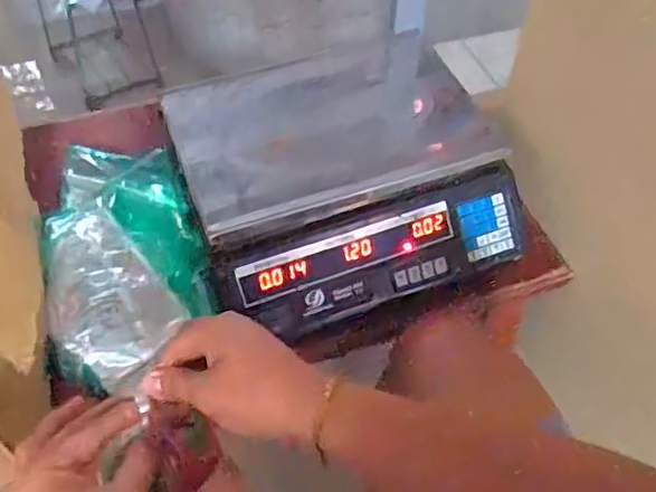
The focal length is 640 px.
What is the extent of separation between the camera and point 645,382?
67.8 centimetres

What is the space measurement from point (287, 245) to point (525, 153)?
0.29 metres

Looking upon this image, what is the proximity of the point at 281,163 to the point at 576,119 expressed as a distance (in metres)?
0.30

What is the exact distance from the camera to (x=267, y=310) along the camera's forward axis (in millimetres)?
645

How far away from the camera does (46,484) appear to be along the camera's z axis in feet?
1.09

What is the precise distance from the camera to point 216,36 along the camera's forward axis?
1.09 metres

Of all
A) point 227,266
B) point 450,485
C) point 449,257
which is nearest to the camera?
point 450,485

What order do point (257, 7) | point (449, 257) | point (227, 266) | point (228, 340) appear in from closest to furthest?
point (228, 340), point (227, 266), point (449, 257), point (257, 7)

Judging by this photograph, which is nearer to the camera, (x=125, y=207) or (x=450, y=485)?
(x=450, y=485)

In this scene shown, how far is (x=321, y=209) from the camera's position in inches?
26.11

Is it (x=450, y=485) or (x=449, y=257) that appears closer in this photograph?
(x=450, y=485)

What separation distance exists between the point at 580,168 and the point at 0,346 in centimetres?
54.6

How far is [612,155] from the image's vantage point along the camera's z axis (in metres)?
0.61

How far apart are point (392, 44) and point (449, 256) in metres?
0.40

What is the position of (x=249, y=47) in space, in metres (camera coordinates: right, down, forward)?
(-0.133, -0.337, 1.088)

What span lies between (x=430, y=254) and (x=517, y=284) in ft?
0.36

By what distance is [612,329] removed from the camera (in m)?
0.69

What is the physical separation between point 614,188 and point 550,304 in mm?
185

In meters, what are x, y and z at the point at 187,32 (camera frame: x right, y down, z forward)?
(-0.243, -0.367, 1.105)

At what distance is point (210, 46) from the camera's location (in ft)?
3.62

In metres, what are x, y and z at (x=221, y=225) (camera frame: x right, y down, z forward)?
(-0.104, -0.020, 0.628)

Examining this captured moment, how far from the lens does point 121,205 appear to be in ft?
2.31

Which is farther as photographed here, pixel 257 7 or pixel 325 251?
pixel 257 7
